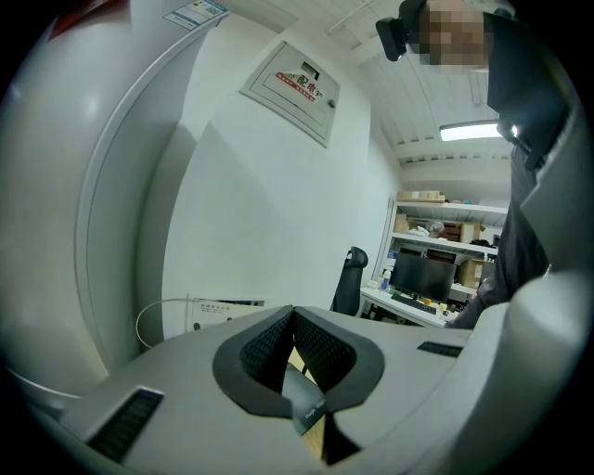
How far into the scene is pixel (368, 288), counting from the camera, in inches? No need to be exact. 54in
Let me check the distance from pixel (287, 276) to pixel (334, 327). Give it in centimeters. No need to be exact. 59cm
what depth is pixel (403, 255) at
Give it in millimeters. 1302mm
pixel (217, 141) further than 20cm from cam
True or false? true
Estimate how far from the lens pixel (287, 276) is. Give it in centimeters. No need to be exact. 64cm
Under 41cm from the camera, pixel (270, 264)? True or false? false
